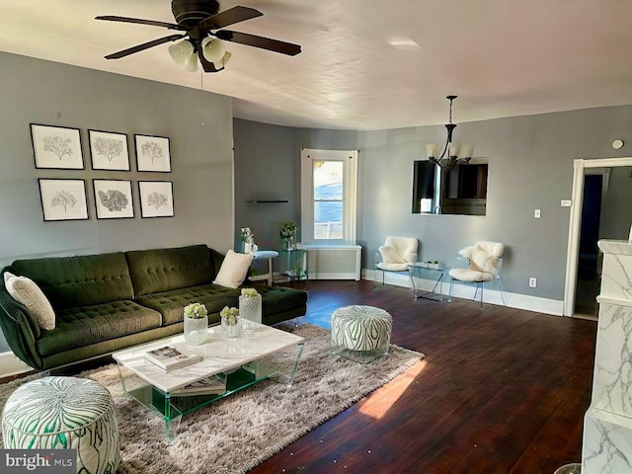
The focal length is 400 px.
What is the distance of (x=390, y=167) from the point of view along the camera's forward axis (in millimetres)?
6746

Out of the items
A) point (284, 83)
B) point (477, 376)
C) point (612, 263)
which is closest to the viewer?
point (612, 263)

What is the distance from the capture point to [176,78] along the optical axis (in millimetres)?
4016

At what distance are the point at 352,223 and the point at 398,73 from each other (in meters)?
3.83

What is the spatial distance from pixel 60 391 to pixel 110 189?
2302 mm

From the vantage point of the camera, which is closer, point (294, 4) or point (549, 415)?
point (294, 4)

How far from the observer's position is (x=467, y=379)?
3264mm

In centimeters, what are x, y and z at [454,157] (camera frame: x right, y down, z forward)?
(185, -106, 538)

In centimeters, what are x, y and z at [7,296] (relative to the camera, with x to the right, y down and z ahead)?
(-224, 43, 293)

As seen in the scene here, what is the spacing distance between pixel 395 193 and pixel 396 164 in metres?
0.47

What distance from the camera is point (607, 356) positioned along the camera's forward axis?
71.9 inches

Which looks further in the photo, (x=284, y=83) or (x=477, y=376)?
(x=284, y=83)

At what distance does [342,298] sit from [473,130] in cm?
306

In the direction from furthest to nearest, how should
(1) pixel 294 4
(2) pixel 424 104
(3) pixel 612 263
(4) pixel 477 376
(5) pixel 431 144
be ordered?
(5) pixel 431 144
(2) pixel 424 104
(4) pixel 477 376
(1) pixel 294 4
(3) pixel 612 263

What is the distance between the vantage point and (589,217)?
292 inches

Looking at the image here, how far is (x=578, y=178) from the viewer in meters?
4.93

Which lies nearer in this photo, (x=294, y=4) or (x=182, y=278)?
(x=294, y=4)

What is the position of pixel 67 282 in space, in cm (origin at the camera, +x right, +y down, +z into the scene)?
(-217, 40, 353)

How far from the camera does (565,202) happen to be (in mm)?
5039

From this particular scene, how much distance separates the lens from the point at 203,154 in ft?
15.2

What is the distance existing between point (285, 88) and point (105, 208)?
7.11 feet

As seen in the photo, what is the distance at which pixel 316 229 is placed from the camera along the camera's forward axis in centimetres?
709

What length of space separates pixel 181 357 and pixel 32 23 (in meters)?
2.40
